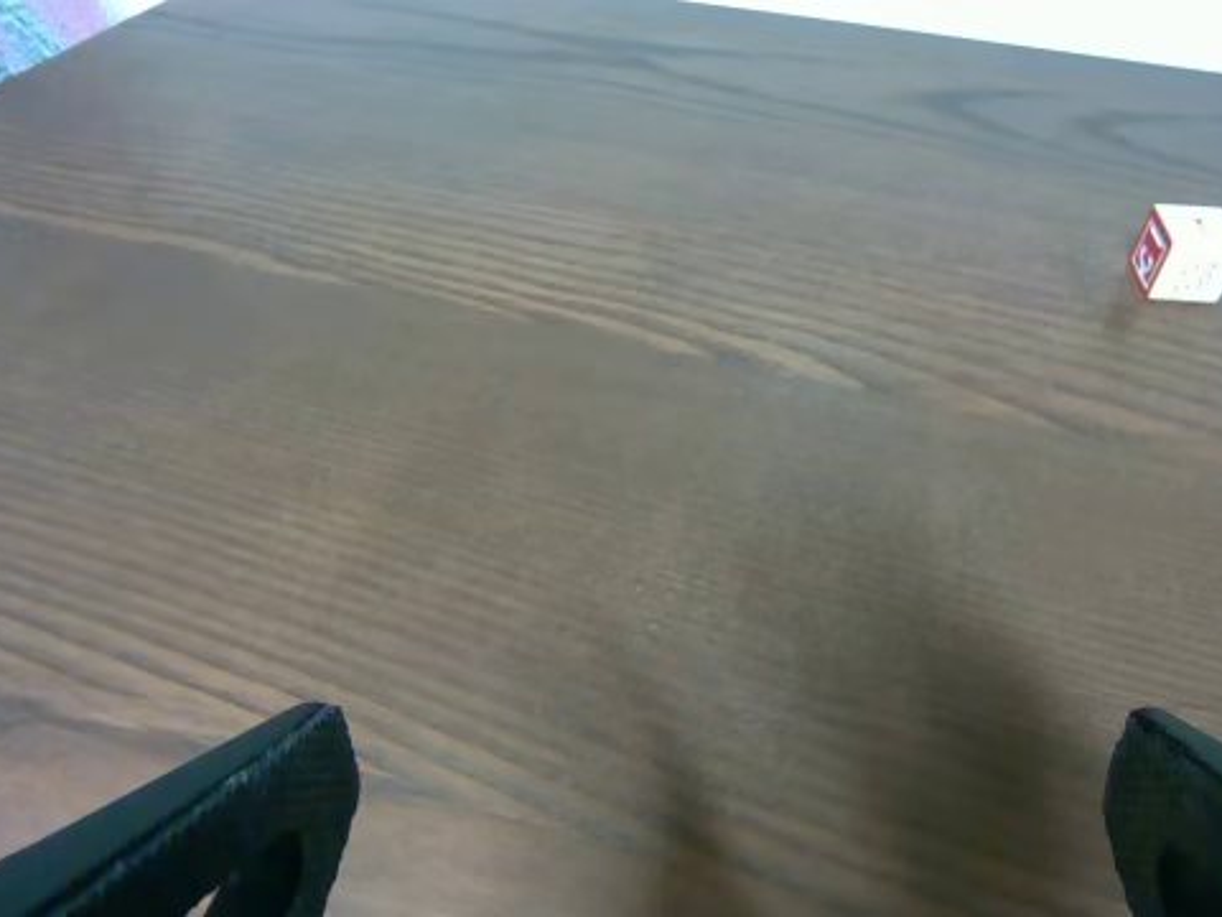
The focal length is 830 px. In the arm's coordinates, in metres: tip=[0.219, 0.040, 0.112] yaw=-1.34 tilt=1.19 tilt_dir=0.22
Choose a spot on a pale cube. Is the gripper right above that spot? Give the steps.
Pale cube: pixel (1187, 255)
Going straight down, the gripper lands: below the picture
Offset right in the picture ≈ 0.193 m
Offset up in the picture ≈ 0.252 m
Picture right, in the arm's axes = (cos(yaw), sin(yaw)) = (cos(-1.34), sin(-1.34)) = (0.229, -0.973)
Picture up, in the arm's axes = (-sin(yaw), cos(yaw)) = (0.973, 0.229)
Move = offset right × picture right + offset up × picture up = 0.193 × (0.229, -0.973) + 0.252 × (0.973, 0.229) = (0.289, -0.130) m
Goal = tip + move = (0.219, 0.040) + (0.289, -0.130) = (0.508, -0.090) m
Distance to move = √(0.289² + (-0.130)²) = 0.317 m
Lined up (within 0.02 m)? 0.317 ≥ 0.02, so no
